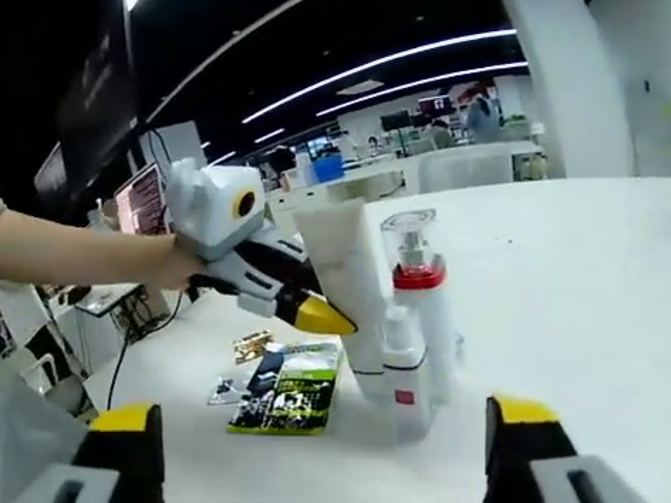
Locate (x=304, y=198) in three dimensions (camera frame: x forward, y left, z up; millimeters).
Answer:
(2997, 307, 544)

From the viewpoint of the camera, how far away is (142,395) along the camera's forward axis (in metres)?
0.35

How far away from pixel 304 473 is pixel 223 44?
3705mm

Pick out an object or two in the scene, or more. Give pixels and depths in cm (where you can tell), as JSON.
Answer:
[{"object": "red-collared pump bottle", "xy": [420, 304], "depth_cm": 20.7}, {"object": "small bottle", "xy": [405, 384], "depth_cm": 18.7}, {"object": "tube", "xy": [340, 273], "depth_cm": 22.7}, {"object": "white table", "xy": [610, 358]}, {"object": "green packet", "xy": [287, 387], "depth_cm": 30.8}, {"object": "small wrapper", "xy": [250, 345], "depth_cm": 42.3}]

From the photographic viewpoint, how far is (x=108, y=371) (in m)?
0.45

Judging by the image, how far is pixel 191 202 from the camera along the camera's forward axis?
213mm

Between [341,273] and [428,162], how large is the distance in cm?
116.7

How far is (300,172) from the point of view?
3088mm

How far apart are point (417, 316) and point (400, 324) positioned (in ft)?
0.05

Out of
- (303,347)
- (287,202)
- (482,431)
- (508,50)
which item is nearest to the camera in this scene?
(482,431)

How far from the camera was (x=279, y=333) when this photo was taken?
1.449ft

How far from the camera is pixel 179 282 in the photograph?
261 millimetres

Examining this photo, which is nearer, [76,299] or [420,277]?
[420,277]

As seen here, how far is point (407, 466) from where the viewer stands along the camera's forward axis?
181mm

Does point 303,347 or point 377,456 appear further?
point 303,347

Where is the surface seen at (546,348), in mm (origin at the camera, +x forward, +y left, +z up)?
(239, -218, -95)

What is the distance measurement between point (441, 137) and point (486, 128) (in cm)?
65.0

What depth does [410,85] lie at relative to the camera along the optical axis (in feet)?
15.75
